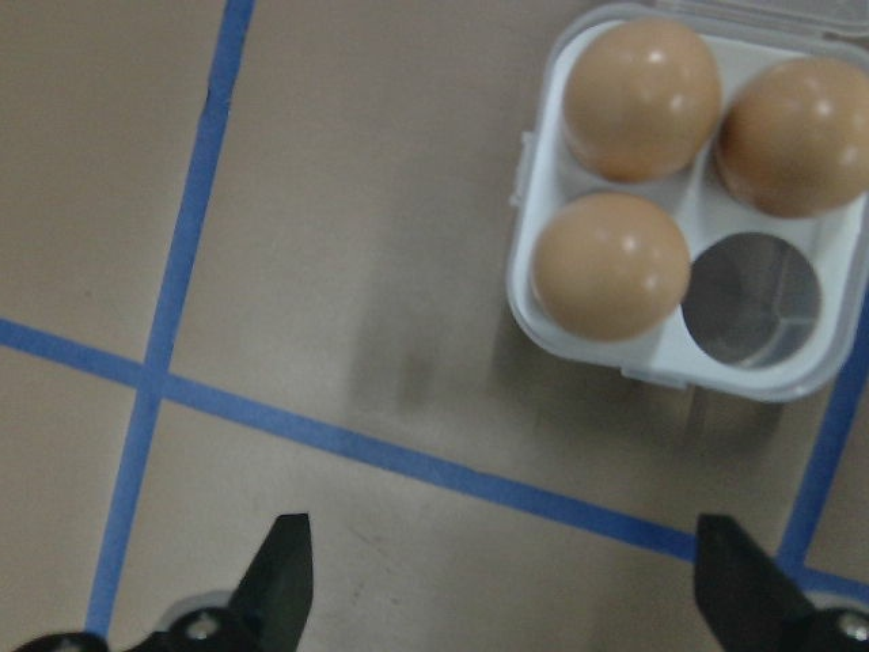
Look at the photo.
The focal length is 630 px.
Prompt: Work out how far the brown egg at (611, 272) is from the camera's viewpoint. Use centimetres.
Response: The camera is 15.9 cm from the brown egg at (611, 272).

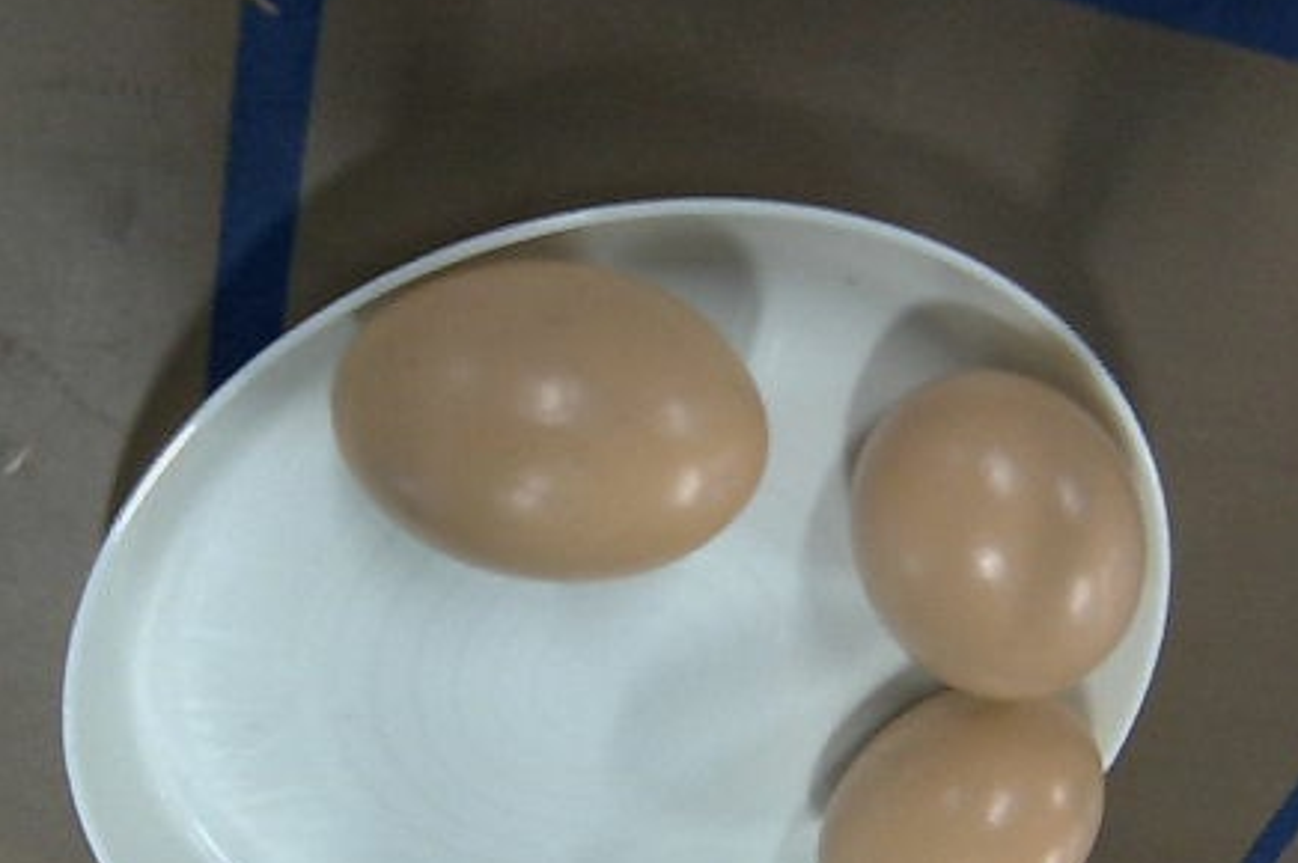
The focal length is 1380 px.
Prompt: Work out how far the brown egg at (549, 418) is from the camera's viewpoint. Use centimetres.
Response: The camera is 17.4 cm from the brown egg at (549, 418).

